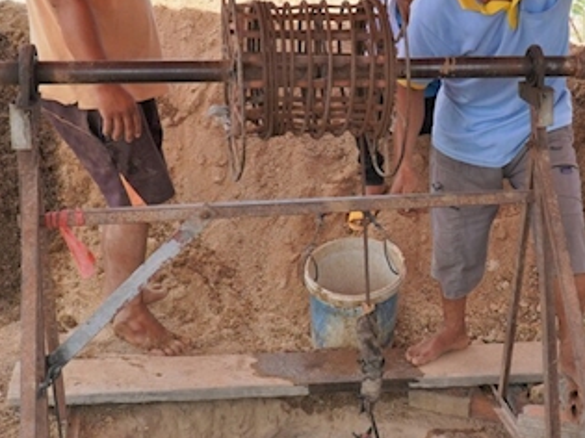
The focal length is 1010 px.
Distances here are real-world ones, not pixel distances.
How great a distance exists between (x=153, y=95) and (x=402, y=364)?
1.39 metres

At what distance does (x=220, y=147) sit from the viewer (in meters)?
5.50

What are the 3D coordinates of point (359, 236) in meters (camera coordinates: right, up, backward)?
(0.29, -0.08, -4.39)

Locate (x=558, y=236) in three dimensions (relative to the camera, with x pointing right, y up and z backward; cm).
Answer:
(73, -5, -270)

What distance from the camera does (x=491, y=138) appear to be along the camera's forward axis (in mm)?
3254

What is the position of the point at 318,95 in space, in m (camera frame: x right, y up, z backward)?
(0.06, 0.29, -2.37)

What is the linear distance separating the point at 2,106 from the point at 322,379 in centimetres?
254

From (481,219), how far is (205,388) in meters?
1.18

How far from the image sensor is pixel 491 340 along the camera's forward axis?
4.35 metres

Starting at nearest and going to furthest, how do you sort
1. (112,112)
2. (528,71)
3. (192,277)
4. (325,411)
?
1. (528,71)
2. (112,112)
3. (325,411)
4. (192,277)

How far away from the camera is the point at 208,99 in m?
5.70

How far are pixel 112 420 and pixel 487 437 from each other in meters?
1.37

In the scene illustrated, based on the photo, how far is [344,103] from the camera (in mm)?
2397

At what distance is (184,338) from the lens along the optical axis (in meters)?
4.43

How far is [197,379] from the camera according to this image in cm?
383

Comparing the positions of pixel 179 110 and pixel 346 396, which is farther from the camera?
pixel 179 110

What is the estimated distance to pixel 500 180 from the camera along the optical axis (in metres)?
3.37

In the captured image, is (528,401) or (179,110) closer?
(528,401)

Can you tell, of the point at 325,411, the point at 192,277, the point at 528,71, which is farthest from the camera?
the point at 192,277

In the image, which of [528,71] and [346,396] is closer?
[528,71]

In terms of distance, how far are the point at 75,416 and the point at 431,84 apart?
6.36 feet

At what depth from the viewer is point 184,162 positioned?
218 inches

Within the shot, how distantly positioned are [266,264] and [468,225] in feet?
5.49
